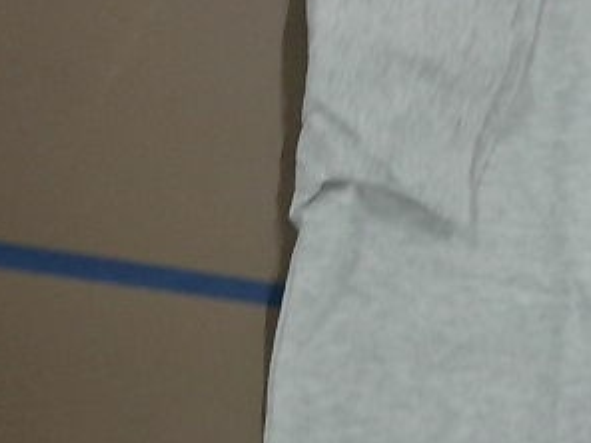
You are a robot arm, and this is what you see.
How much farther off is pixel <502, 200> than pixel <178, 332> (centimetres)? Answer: approx. 5.5 centimetres
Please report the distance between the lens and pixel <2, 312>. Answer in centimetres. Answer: approx. 33.9 centimetres
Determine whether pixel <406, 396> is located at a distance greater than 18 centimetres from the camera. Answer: yes
